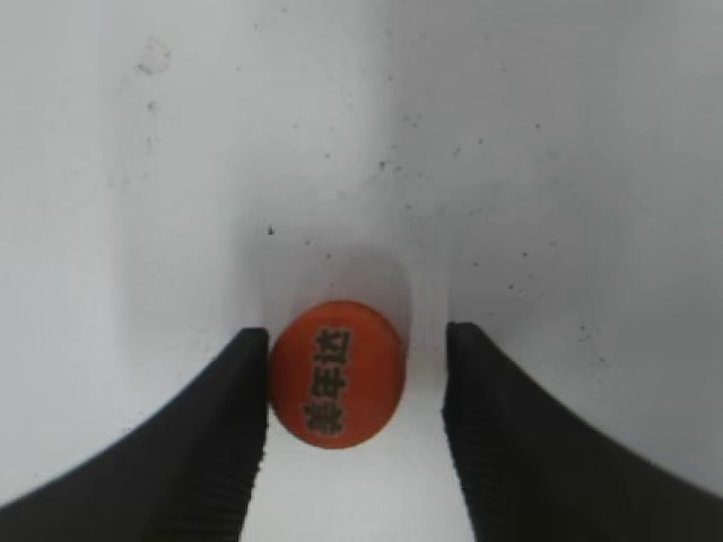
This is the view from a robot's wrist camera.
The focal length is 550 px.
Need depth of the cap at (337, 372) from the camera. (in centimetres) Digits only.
10.9

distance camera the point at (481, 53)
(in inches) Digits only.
4.5

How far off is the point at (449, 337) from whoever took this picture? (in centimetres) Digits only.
11.8

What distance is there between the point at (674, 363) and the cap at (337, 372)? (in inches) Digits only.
2.9

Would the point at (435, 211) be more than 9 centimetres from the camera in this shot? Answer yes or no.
yes

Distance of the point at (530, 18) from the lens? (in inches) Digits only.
4.4

